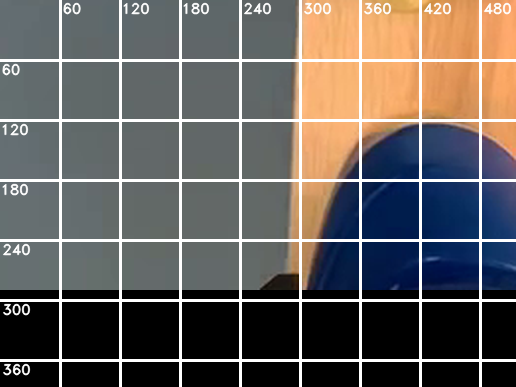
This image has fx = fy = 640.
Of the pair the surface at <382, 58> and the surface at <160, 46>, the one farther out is the surface at <160, 46>.
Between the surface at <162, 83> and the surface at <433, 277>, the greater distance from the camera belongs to the surface at <162, 83>.
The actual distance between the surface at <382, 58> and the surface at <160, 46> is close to 18.2 cm.
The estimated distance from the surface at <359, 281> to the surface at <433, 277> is 1.0 cm.
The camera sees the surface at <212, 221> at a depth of 33.1 cm.
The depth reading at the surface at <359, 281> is 8.1 cm.
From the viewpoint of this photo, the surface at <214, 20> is 33.6 cm away.
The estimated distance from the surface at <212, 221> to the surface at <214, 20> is 10.0 cm.
